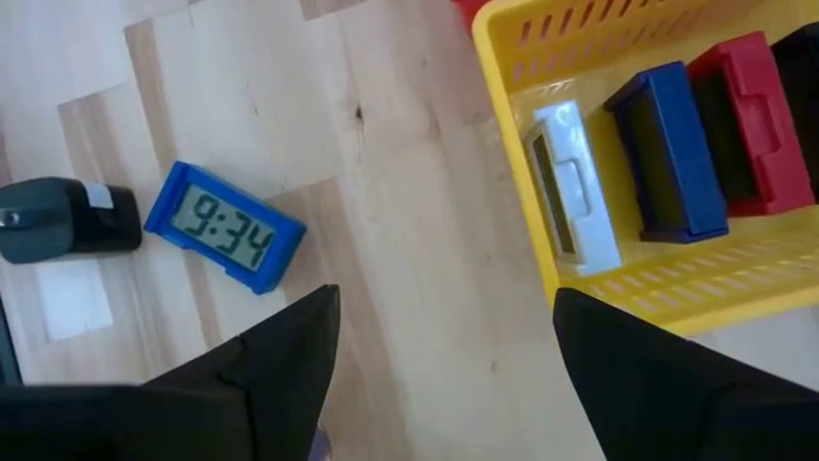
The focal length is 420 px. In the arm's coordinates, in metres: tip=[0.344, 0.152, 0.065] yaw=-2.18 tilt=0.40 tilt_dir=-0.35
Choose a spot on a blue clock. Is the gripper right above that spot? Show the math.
Blue clock: pixel (224, 243)
Where the gripper would land: (454, 279)
Error right in the image ≈ -0.101 m
Error up in the image ≈ 0.016 m
Image right, in the arm's axes = (cos(yaw), sin(yaw)) = (cos(-2.18), sin(-2.18)) = (-0.572, -0.820)
Image up, in the arm's axes = (-sin(yaw), cos(yaw)) = (0.820, -0.572)
Move = error right · image right + error up · image up = -0.101 · (-0.572, -0.820) + 0.016 · (0.820, -0.572) = (0.071, 0.074) m
New position = tip + move = (0.344, 0.152) + (0.071, 0.074) = (0.415, 0.226) m
Length of the move = √(0.071² + 0.074²) = 0.103 m
Lined up (within 0.02 m)? 0.103 ≥ 0.02, so no
